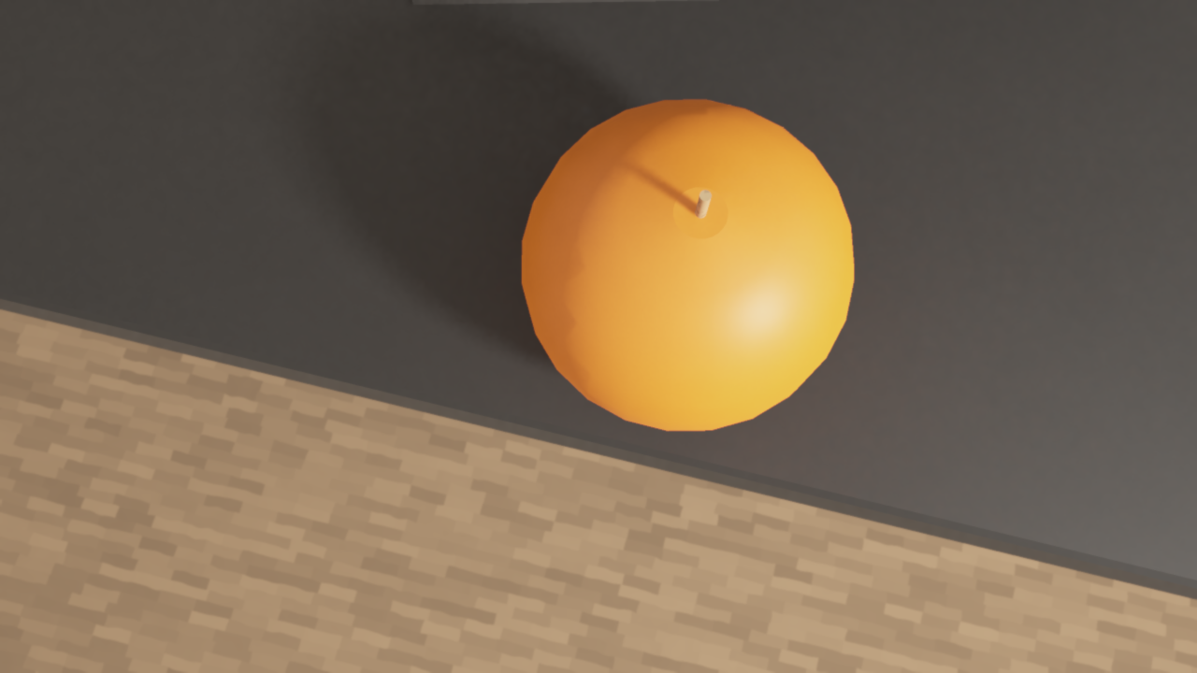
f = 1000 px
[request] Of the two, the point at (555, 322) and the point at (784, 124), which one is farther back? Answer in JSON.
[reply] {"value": "point at (784, 124)"}
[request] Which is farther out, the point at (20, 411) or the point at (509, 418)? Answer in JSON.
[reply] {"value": "point at (20, 411)"}
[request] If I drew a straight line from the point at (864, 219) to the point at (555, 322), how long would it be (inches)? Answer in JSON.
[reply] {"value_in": 4.6}
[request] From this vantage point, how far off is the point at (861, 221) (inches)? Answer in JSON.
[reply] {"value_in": 11.8}
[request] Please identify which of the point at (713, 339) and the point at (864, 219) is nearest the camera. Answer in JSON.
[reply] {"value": "point at (713, 339)"}
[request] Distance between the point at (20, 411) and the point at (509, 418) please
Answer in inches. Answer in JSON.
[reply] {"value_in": 46.6}
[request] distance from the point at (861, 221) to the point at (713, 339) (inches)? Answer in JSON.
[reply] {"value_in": 4.1}
